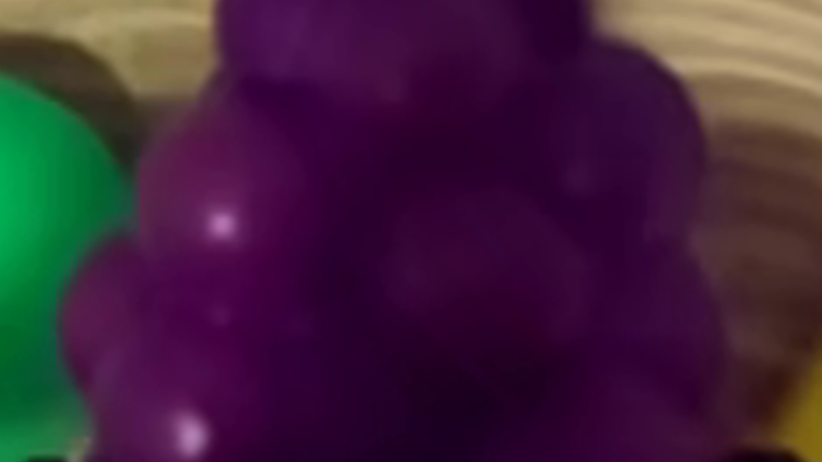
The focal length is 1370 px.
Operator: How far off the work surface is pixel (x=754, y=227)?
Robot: ~0.0 centimeters
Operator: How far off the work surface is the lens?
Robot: ~21.4 centimeters
